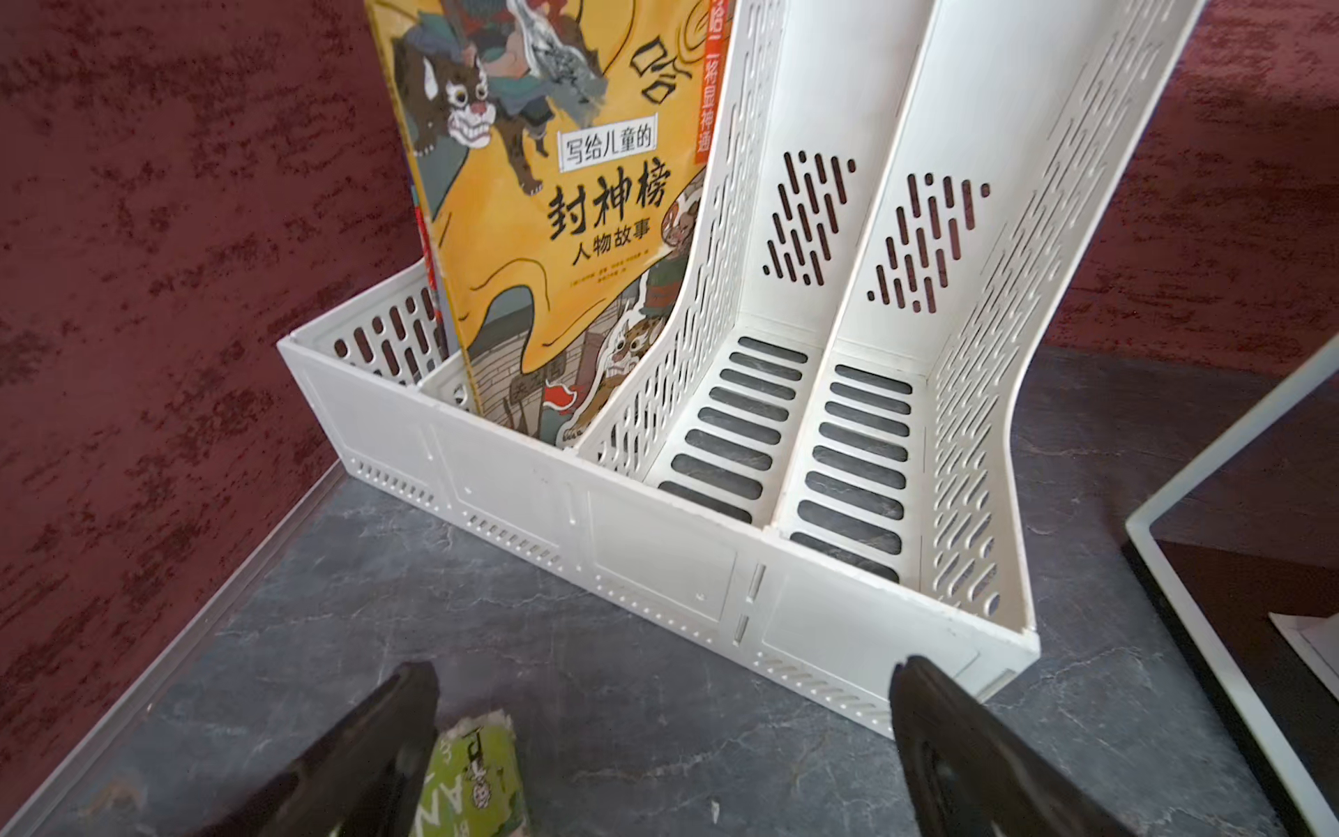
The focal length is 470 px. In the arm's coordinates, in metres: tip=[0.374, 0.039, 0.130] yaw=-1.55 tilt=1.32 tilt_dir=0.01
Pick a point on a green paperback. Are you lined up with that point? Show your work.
Green paperback: pixel (478, 774)
Where the gripper would land if it went straight down: (645, 824)
Gap right in the image: about -0.059 m
Gap up in the image: about 0.007 m
Image right, in the arm's axes = (cos(yaw), sin(yaw)) = (cos(-1.55), sin(-1.55)) = (0.021, -1.000)
Image up, in the arm's axes = (-sin(yaw), cos(yaw)) = (1.000, 0.021)
Move = gap right * image right + gap up * image up = -0.059 * (0.021, -1.000) + 0.007 * (1.000, 0.021) = (0.006, 0.059) m
Goal = tip + move = (0.374, 0.039) + (0.006, 0.059) = (0.380, 0.098) m
Distance to move = sqrt(0.006^2 + 0.059^2) = 0.059 m
Lined up (within 0.02 m)? 0.059 >= 0.02, so no
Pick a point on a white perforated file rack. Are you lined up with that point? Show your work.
White perforated file rack: pixel (724, 543)
Where the gripper would land if it went straight down: (645, 824)
Gap right in the image: about 0.023 m
Gap up in the image: about 0.061 m
Image right, in the arm's axes = (cos(yaw), sin(yaw)) = (cos(-1.55), sin(-1.55)) = (0.021, -1.000)
Image up, in the arm's axes = (-sin(yaw), cos(yaw)) = (1.000, 0.021)
Move = gap right * image right + gap up * image up = 0.023 * (0.021, -1.000) + 0.061 * (1.000, 0.021) = (0.061, -0.022) m
Goal = tip + move = (0.374, 0.039) + (0.061, -0.022) = (0.435, 0.017) m
Distance to move = sqrt(0.061^2 + (-0.022)^2) = 0.065 m
Lined up (within 0.02 m)? 0.065 >= 0.02, so no
